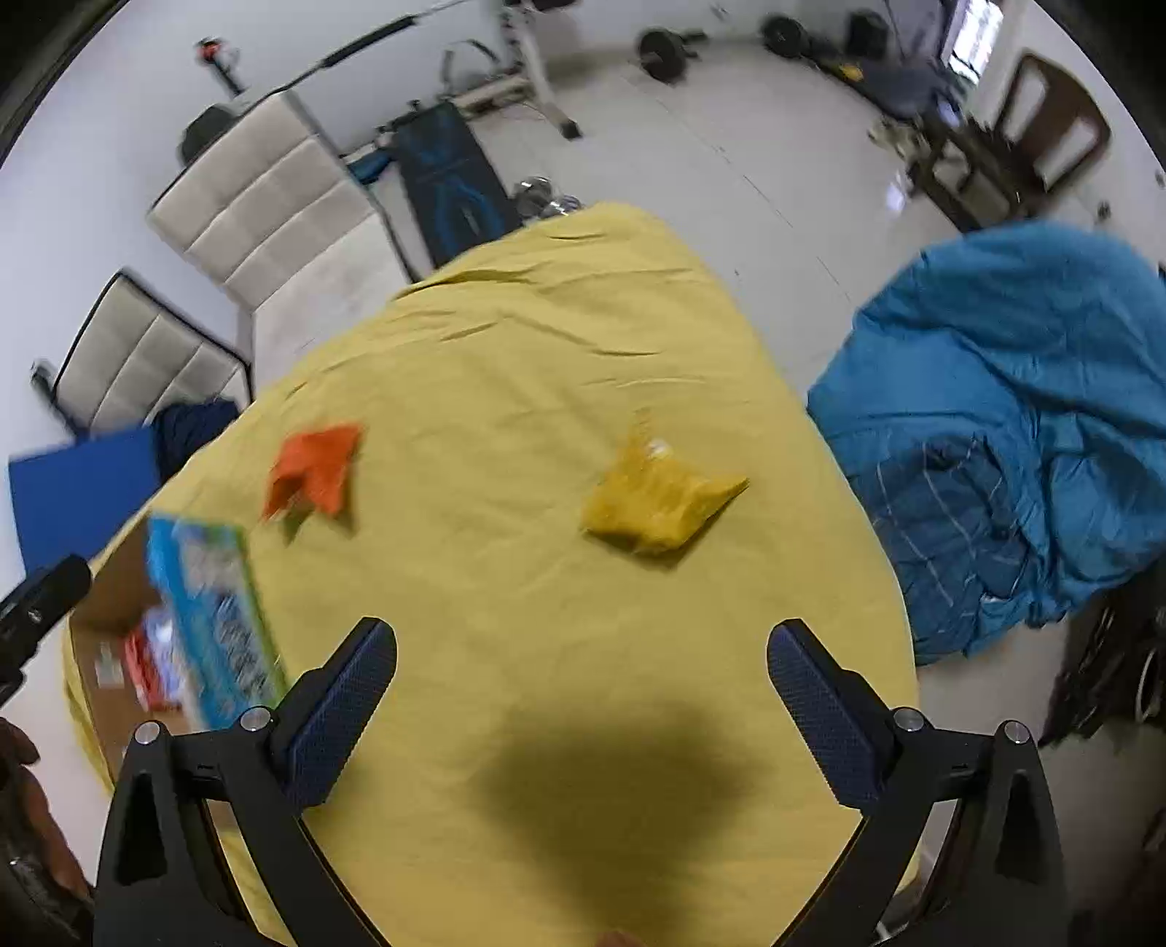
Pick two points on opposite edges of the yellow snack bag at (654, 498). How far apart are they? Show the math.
Physical size: about 6.7 cm
Edges: (608, 468), (703, 530)
Apparent size = sqrt((703 - 608)^2 + (530 - 468)^2) = 113 px
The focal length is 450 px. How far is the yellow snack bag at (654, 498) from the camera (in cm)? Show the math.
Depth = focal length * physical size / apparent size = 450 * 6.7 / 113 = 26.7 cm
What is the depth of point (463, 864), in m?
0.260
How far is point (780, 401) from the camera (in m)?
0.275
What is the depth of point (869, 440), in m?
0.497
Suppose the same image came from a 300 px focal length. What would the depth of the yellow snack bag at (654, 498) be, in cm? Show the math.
Depth = focal length * physical size / apparent size = 300 * 6.7 / 113 = 17.8 cm
